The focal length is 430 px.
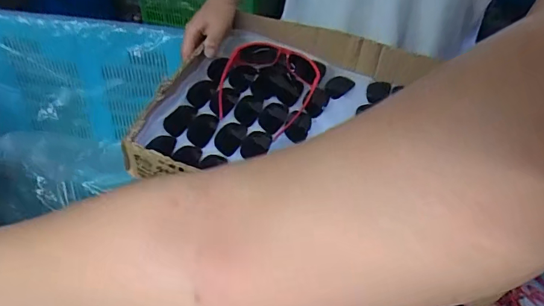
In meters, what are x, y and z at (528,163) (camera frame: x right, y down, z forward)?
(0.102, 0.004, 0.173)

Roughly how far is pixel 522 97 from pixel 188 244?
177 millimetres

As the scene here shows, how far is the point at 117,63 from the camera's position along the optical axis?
996mm

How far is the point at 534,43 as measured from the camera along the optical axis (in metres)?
0.190

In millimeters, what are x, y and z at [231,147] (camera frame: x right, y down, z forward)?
(-50, -6, 528)

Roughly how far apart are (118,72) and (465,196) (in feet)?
3.169

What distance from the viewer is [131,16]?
7.093 ft

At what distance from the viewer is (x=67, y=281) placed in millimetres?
243

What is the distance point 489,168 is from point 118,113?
3.397ft

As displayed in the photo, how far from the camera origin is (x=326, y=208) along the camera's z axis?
20.6cm

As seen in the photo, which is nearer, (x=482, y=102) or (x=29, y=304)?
(x=482, y=102)

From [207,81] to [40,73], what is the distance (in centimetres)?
62.5

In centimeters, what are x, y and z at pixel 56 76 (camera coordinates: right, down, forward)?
(-51.6, -18.3, 103.2)

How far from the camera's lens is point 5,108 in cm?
103.6

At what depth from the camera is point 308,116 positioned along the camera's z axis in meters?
0.588

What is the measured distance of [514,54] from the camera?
19.2 centimetres

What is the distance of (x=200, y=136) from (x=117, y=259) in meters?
0.316

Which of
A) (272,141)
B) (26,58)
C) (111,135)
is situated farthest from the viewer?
(111,135)

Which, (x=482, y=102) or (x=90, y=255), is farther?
(x=90, y=255)

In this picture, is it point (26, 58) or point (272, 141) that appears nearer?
point (272, 141)

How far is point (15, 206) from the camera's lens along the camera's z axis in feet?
1.948

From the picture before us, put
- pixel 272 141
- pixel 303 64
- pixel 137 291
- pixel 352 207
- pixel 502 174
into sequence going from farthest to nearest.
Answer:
pixel 303 64 > pixel 272 141 > pixel 137 291 > pixel 352 207 > pixel 502 174
